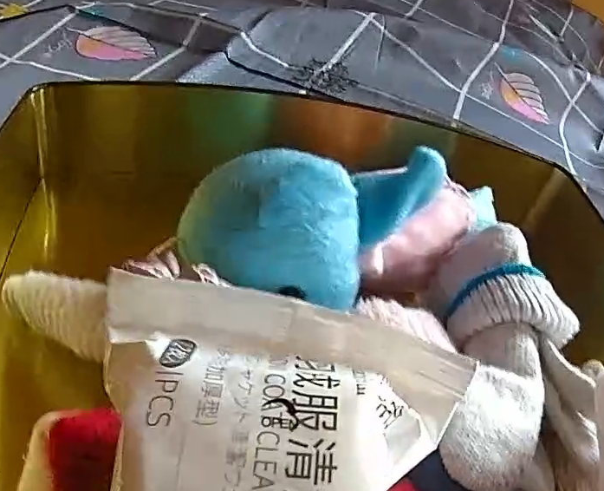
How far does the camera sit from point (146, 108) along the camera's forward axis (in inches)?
9.09

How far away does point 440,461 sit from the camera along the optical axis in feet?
0.417

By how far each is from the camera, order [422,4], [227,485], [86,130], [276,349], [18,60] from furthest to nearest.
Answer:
[422,4]
[18,60]
[86,130]
[276,349]
[227,485]

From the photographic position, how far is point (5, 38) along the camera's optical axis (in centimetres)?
36.6

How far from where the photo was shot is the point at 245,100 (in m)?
0.237

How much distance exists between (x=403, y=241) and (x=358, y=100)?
208mm

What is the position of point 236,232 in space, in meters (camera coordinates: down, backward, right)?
(-0.004, -0.161, -0.020)

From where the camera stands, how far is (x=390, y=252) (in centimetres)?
19.2

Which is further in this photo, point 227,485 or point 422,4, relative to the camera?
point 422,4

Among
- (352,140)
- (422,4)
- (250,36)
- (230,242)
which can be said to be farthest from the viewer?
(422,4)

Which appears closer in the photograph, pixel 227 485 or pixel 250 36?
pixel 227 485

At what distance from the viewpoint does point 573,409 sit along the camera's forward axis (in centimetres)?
15.6

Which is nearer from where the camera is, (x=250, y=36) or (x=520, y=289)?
(x=520, y=289)

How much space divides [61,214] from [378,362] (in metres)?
0.169

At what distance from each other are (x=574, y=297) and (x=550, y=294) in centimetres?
7.9

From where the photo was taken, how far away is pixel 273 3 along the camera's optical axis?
522mm

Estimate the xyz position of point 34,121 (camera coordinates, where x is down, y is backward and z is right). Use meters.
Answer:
(-0.062, -0.214, -0.115)

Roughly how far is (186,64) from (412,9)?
0.329 meters

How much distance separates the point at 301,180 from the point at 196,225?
3.6 cm

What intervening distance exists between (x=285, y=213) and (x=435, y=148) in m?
0.135

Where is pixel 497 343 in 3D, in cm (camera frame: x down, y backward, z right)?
(3.0, -17.5, 6.8)

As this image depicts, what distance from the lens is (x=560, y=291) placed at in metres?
0.260

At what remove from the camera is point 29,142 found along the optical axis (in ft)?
0.691
